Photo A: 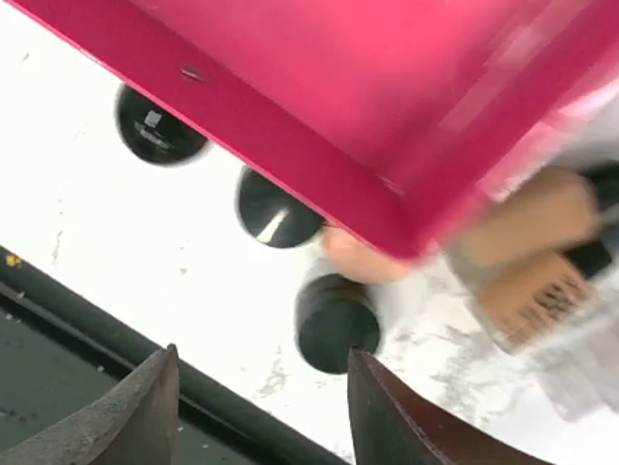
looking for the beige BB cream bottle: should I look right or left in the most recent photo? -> right
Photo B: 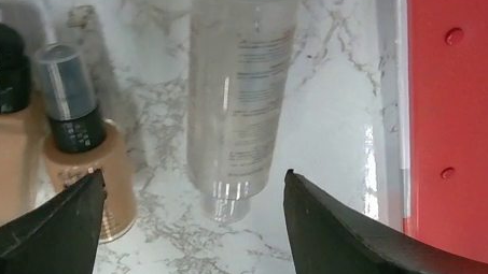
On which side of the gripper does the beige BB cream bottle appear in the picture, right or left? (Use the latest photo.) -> left
